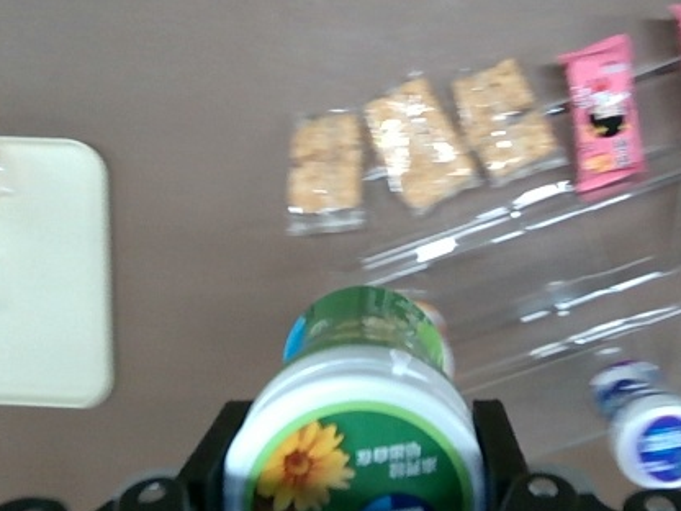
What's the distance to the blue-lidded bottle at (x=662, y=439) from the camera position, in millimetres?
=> 372 millimetres.
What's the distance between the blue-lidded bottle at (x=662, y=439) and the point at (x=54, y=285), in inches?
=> Best guess: 21.9 inches.
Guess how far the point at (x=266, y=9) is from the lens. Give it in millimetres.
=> That's 575 millimetres.
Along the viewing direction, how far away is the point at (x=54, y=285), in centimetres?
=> It's 65.4 centimetres away.
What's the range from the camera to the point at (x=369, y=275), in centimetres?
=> I'd estimate 60.7 centimetres.
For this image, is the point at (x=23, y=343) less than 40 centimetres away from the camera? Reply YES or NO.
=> NO.
